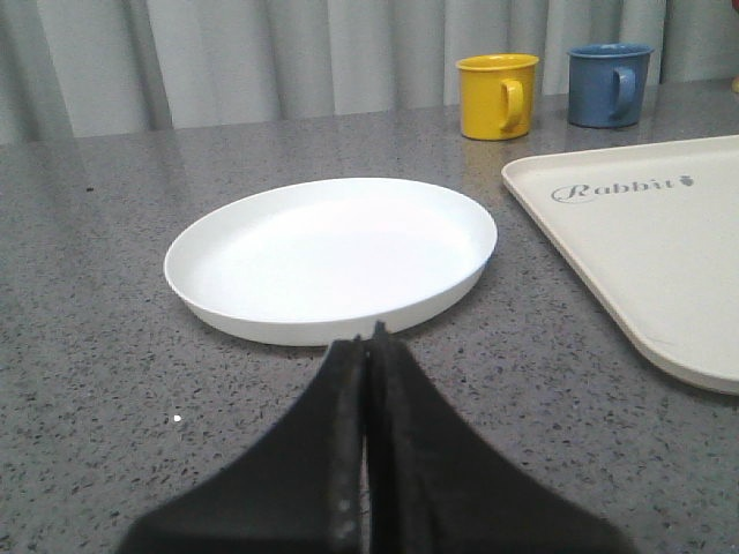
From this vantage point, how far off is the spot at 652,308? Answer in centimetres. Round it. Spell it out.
twenty-six centimetres
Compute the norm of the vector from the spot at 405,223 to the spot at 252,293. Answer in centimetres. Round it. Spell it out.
twelve centimetres
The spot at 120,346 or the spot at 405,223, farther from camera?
the spot at 405,223
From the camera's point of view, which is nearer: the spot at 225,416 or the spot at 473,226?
the spot at 225,416
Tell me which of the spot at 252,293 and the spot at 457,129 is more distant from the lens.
the spot at 457,129
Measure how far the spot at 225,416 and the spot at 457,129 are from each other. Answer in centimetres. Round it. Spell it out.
forty-three centimetres
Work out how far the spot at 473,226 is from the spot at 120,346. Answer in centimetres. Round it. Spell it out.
twenty centimetres
